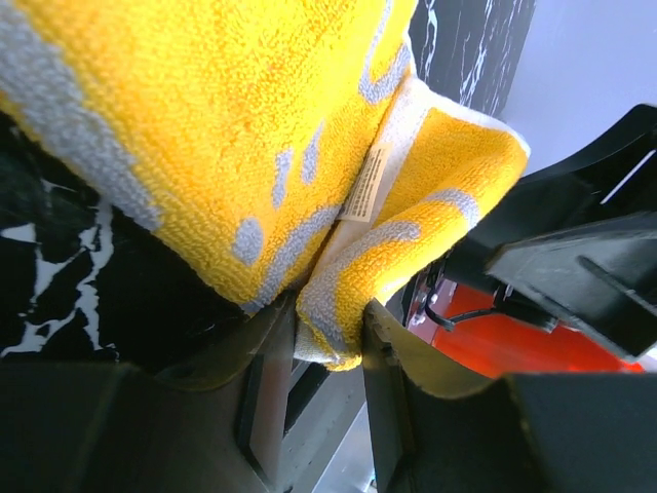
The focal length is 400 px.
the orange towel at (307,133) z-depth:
0.11 m.
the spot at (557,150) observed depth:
0.59 m.
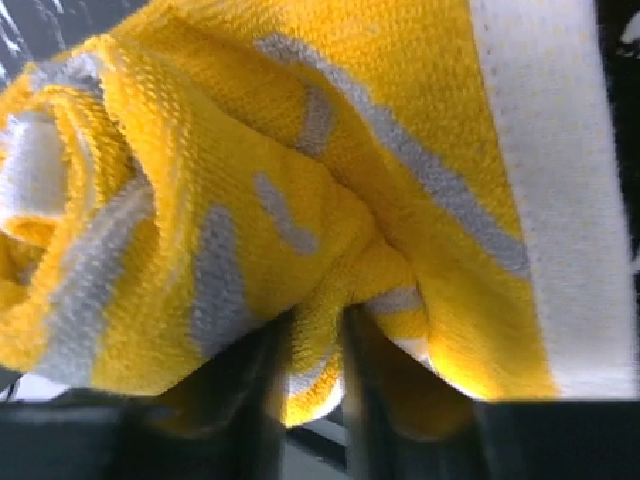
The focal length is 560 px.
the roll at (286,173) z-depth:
0.10 m.
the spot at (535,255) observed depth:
0.09 m.
